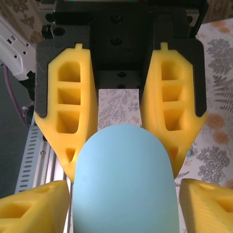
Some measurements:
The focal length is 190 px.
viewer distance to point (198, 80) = 0.091 m
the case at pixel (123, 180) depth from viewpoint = 0.070 m
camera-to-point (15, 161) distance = 0.460 m
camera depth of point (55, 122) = 0.087 m
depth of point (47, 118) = 0.087 m
